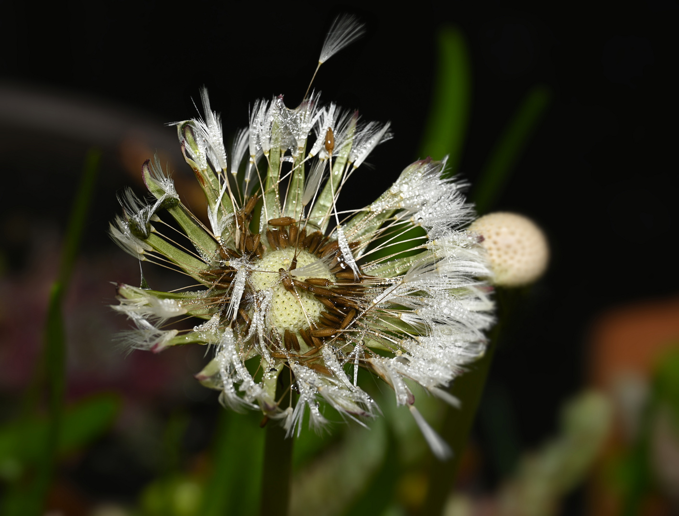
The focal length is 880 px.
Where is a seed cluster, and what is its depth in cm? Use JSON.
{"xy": [292, 291], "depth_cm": 8.8}
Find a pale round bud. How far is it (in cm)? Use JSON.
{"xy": [512, 247], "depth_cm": 8.9}
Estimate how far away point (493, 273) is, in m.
0.09
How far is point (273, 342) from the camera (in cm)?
8.5
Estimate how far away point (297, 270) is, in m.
0.09
